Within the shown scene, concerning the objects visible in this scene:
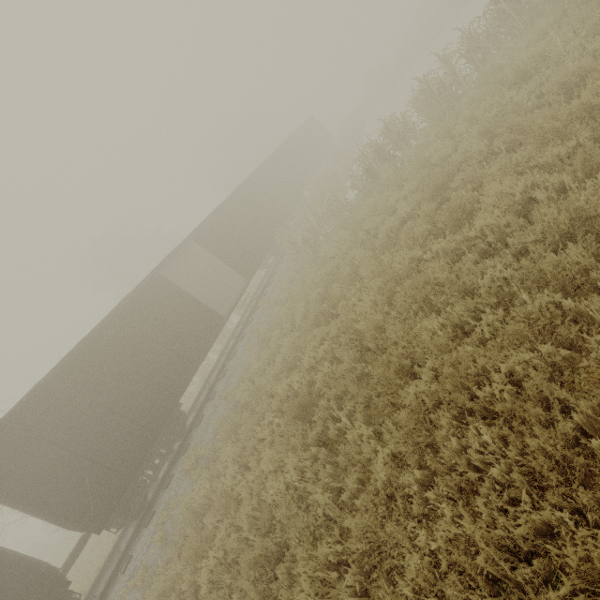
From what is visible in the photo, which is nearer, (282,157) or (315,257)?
(315,257)

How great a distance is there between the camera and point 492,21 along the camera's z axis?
35.1ft

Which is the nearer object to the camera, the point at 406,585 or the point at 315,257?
the point at 406,585

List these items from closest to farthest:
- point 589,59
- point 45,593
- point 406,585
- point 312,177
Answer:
point 406,585, point 589,59, point 45,593, point 312,177

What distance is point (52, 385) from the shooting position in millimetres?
8656

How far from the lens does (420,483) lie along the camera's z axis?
3562 millimetres

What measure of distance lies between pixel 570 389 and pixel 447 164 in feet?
20.4

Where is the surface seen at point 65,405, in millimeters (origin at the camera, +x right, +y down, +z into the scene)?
(-6740, 3027, 8609)

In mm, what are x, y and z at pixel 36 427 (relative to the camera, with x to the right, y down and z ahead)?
(-7058, 3422, 8023)

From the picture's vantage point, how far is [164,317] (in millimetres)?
11672

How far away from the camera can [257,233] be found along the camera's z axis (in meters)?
17.7

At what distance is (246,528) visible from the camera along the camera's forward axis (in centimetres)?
528

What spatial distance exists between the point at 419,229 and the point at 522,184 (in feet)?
7.23

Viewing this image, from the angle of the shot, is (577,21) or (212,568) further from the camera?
(577,21)

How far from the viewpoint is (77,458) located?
8.21m

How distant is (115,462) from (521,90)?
1432 centimetres

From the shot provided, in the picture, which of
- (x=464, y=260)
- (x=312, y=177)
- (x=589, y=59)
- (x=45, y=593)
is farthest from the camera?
(x=312, y=177)

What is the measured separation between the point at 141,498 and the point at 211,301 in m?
10.3

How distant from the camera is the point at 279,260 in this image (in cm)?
1898

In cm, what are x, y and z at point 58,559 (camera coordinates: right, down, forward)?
(-1497, 1608, 1861)

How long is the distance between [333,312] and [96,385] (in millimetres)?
7649

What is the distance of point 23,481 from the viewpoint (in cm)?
743
